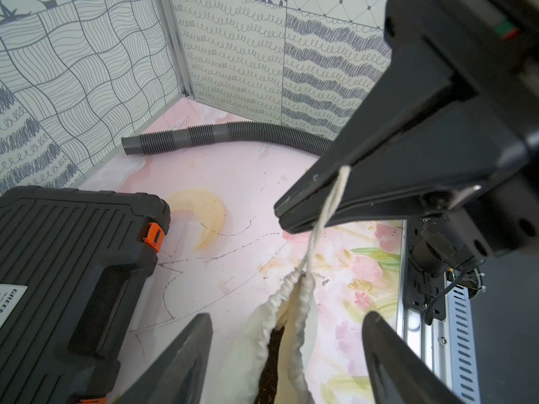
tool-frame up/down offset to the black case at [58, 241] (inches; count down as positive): 5.2
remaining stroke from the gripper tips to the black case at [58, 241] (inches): 8.9
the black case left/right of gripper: left
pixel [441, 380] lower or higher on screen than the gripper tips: lower
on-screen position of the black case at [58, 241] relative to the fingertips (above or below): above
